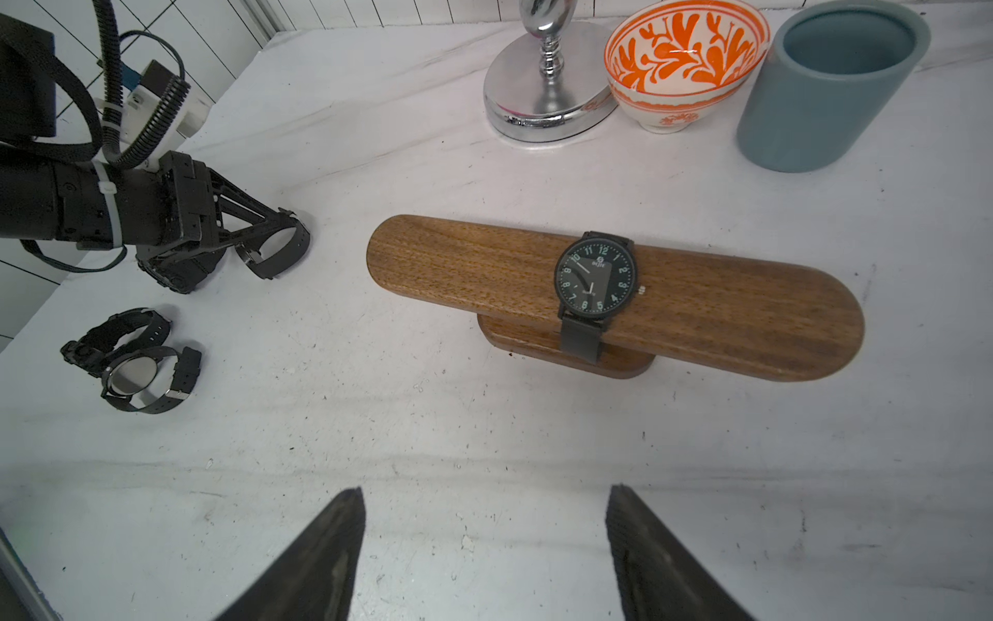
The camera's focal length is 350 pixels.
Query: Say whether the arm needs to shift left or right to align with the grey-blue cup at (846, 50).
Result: Right.
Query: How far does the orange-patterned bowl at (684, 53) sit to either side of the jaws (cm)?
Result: 18.9 centimetres to the right.
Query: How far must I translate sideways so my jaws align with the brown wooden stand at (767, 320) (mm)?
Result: 139 millimetres to the right.
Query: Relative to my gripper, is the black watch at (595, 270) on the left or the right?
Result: Right.
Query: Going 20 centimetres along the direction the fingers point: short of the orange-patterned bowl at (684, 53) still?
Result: Yes.
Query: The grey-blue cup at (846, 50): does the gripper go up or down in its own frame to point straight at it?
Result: Up.
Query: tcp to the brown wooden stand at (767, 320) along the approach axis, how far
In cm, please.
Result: About 9.0 centimetres.
